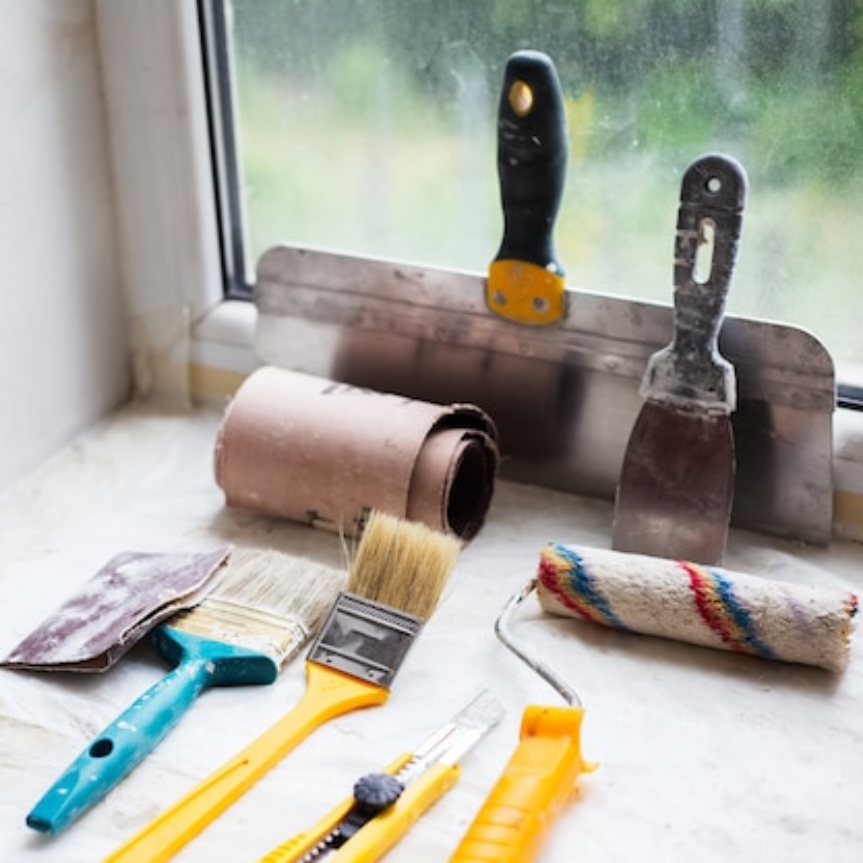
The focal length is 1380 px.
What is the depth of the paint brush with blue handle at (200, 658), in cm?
91.5
